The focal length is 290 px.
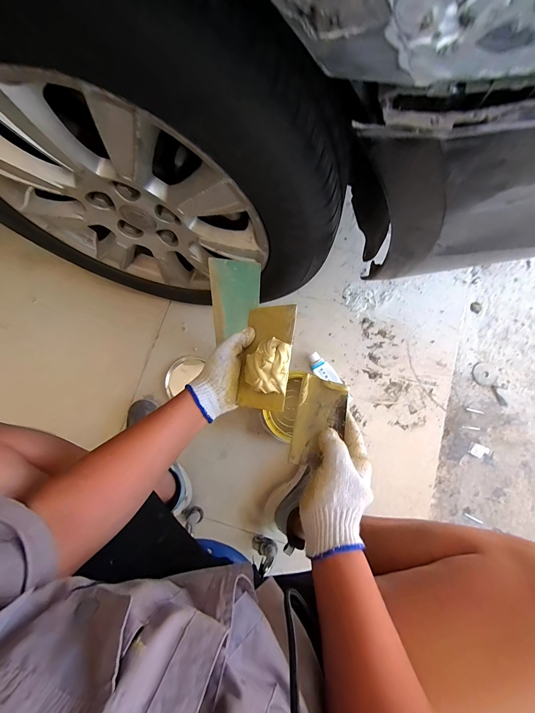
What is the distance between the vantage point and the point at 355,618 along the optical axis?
28.1 cm

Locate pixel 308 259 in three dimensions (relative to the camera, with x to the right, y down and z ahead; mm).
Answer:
(69, -162, 488)

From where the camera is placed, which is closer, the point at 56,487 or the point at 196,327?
the point at 56,487

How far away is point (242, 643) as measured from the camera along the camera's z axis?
0.896ft

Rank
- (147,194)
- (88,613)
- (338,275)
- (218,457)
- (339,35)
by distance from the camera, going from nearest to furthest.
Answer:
(339,35), (88,613), (147,194), (218,457), (338,275)

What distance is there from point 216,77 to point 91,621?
46.5cm

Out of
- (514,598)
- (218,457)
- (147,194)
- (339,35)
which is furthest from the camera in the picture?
(218,457)

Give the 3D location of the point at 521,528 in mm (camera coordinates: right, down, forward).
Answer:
(631, 427, 728)

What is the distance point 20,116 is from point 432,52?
1.425 feet

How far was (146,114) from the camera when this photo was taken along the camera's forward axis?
0.995ft

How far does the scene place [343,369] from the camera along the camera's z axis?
2.597ft

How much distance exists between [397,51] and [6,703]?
444mm

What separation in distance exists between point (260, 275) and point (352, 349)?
0.373 metres

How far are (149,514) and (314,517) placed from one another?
0.272 meters

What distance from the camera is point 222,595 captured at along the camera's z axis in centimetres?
29.1

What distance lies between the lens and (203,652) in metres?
0.209

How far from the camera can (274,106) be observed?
0.922 ft

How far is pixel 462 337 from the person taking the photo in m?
0.824

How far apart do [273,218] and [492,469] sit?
2.682 ft

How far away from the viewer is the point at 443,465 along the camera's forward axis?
0.753 m

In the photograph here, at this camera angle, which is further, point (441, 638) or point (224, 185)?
point (224, 185)

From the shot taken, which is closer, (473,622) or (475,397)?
(473,622)

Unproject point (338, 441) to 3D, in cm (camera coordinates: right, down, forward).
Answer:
(8.8, 10.4, 35.9)
